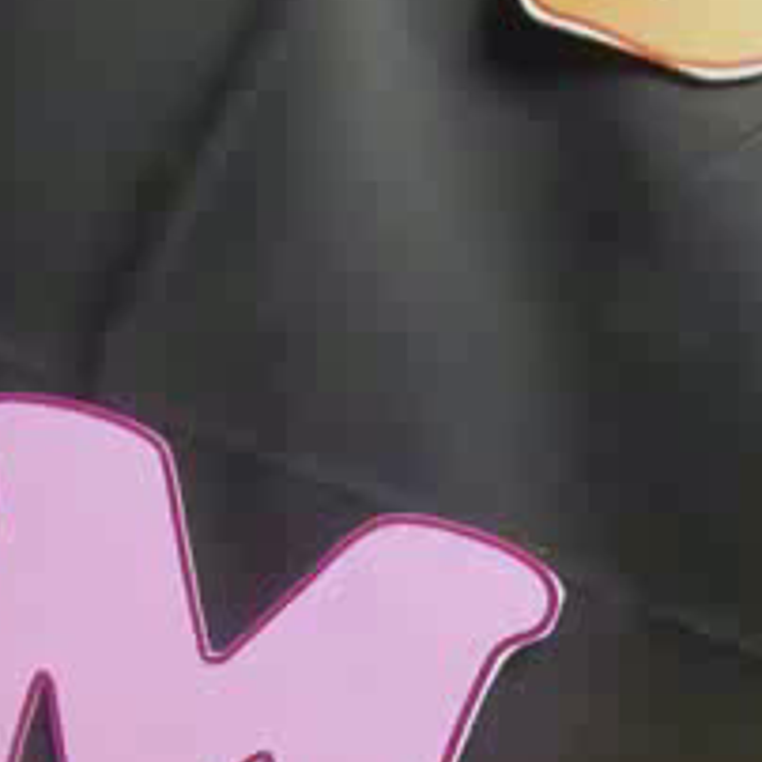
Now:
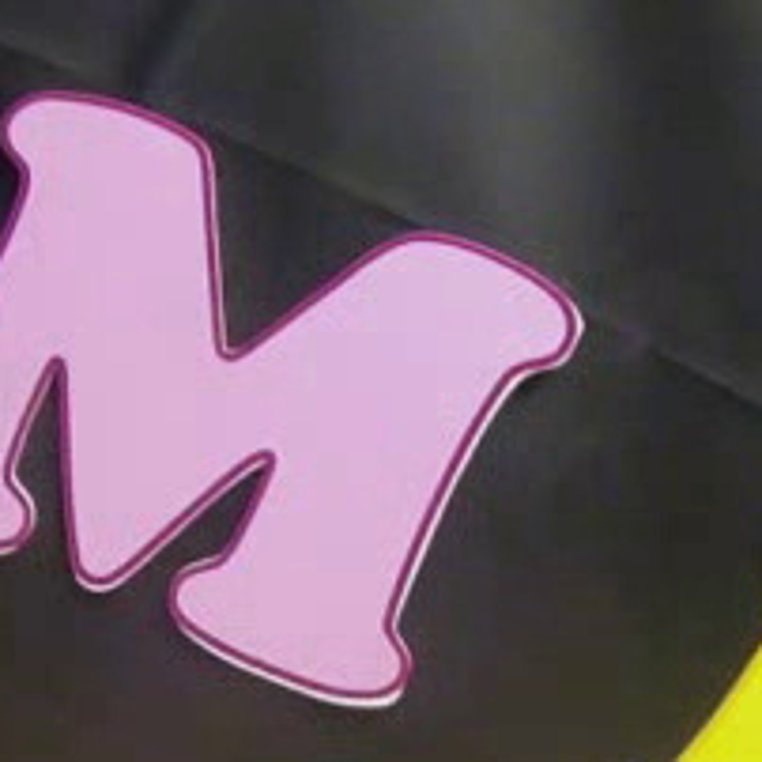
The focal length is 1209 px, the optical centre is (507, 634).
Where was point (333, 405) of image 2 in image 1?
[324, 700]
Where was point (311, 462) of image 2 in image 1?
[308, 759]
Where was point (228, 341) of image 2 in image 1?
[211, 643]
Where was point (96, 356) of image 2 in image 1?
[81, 667]
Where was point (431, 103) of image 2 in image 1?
[381, 367]
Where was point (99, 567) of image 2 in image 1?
out of view
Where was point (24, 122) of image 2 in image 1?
out of view
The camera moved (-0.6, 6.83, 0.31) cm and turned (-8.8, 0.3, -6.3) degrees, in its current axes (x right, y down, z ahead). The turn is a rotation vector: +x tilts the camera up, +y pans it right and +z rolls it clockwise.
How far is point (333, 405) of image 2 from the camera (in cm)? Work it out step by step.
Match in image 1: (324, 700)
Lens distortion: too large to triangulate
Depth ≈ 67.4 cm
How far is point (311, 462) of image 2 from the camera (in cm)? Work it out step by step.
Match in image 1: (308, 759)
Lens distortion: too large to triangulate
Depth ≈ 68.2 cm
